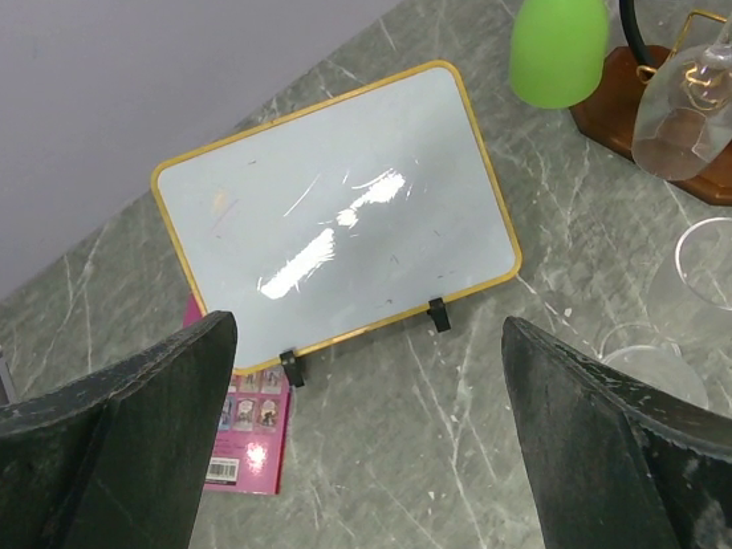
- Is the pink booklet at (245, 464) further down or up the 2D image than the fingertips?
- Down
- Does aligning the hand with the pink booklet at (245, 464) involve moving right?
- No
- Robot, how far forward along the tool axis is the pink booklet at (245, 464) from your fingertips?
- 8.4 cm
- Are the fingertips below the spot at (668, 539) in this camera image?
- No
